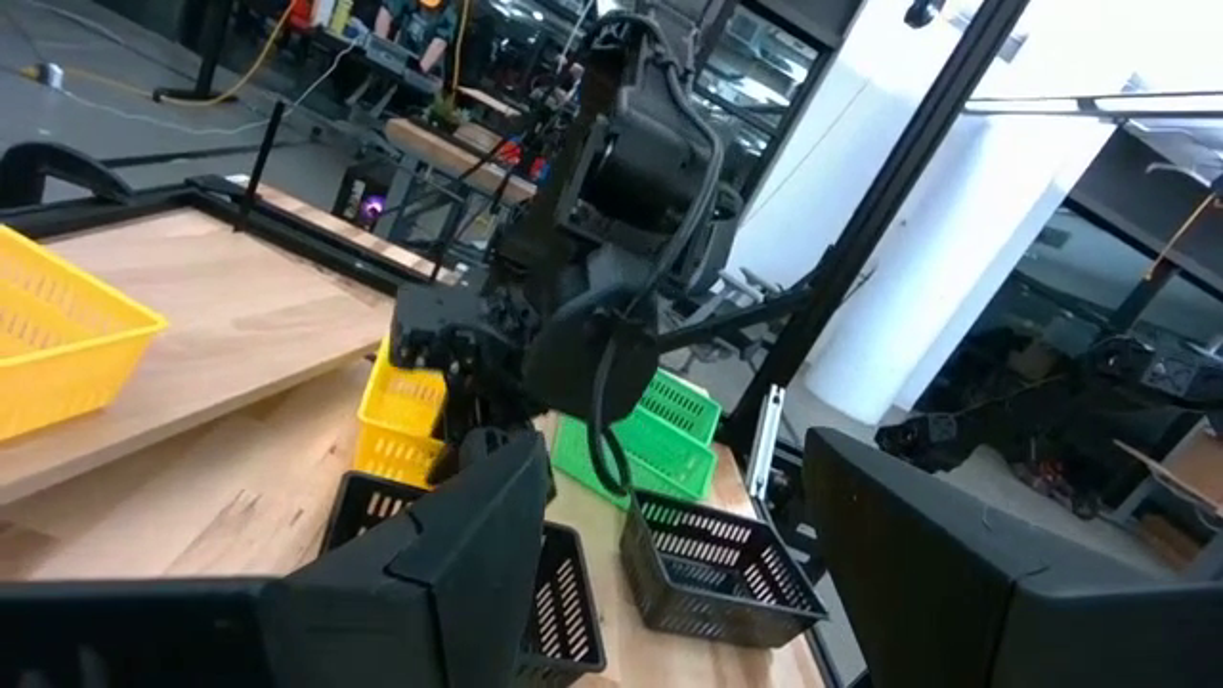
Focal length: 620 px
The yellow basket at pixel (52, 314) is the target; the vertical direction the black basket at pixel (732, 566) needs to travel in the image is up.
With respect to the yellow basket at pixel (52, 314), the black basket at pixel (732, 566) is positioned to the right in the frame.
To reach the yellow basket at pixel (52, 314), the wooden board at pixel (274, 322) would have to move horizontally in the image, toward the left.
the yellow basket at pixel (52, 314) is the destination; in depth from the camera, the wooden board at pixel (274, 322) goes closer
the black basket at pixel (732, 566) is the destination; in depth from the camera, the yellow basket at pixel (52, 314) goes farther
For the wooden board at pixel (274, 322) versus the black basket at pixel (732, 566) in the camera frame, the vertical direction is up.
